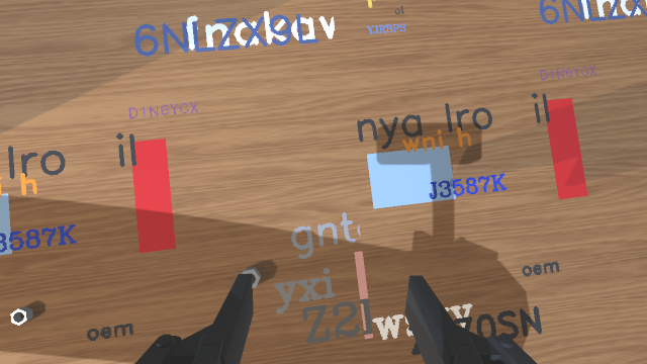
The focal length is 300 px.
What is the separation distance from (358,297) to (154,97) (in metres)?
0.210

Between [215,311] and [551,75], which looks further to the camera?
[551,75]

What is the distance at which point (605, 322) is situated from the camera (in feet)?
0.779

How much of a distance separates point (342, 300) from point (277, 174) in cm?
10.5

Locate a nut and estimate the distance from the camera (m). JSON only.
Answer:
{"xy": [254, 273], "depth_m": 0.214}

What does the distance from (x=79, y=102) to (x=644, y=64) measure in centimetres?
44.7

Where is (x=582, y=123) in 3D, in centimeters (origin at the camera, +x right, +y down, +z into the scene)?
(21.0, -4.8, 24.6)

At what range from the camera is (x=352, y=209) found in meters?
0.228

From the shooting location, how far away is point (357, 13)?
0.238m

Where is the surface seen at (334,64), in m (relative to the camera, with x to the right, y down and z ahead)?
(0.008, -0.090, 0.234)

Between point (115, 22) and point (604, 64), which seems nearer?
point (115, 22)

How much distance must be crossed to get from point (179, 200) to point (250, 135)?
6.9 centimetres

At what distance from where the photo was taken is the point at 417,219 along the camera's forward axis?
232mm

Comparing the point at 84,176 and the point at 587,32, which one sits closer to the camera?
the point at 84,176

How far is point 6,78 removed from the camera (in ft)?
0.709

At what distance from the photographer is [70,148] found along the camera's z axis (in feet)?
0.710

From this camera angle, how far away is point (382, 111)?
23.5 cm

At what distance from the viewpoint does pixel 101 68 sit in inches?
8.71
